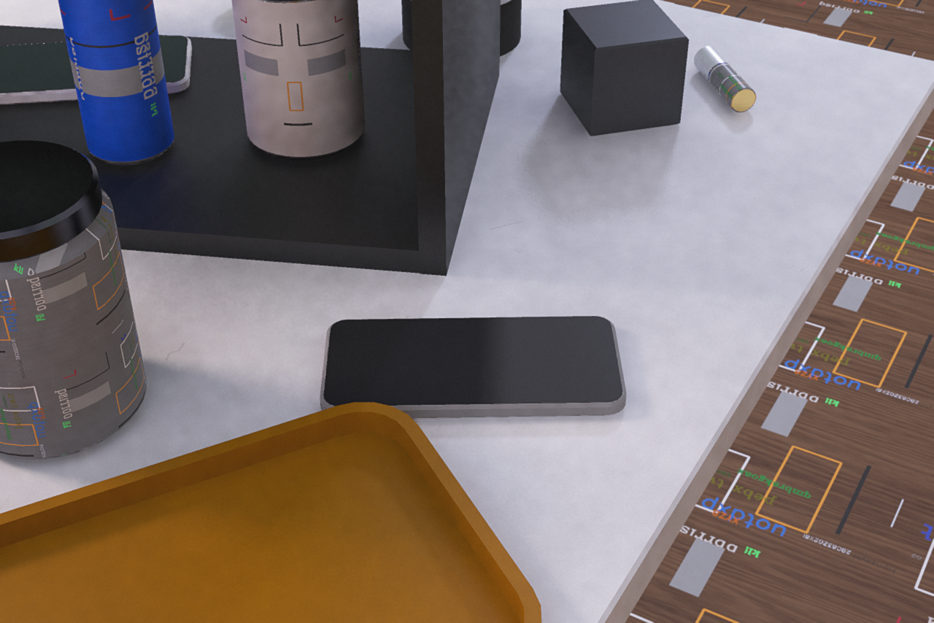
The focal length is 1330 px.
Compute the depth of the phone located at 476,366 in camera coordinates. Report lengths in centimetres. No need to be exact. Say it as you would aloud.
Answer: Sixty-seven centimetres
From the camera, how far is pixel 225,619? Report lengths in centimetres. No need to be exact. Say it as you would aloud.
Answer: Fifty-five centimetres
Looking at this photo, what's the depth of the cube located at 622,66? Report lengths in centimetres. No need to be exact. Say it as you would aloud.
Answer: Eighty-four centimetres
Measure how far pixel 553,22 and pixel 130,378 are from each other. Report lengths in centimetres. No need to be exact. Say it as you would aloud.
Answer: Fifty centimetres
Relative to the camera, is pixel 100,144 nearer than pixel 848,319?
Answer: Yes
Which of the two, the battery located at 724,79 or pixel 109,222, is further from the camera?
Answer: The battery located at 724,79
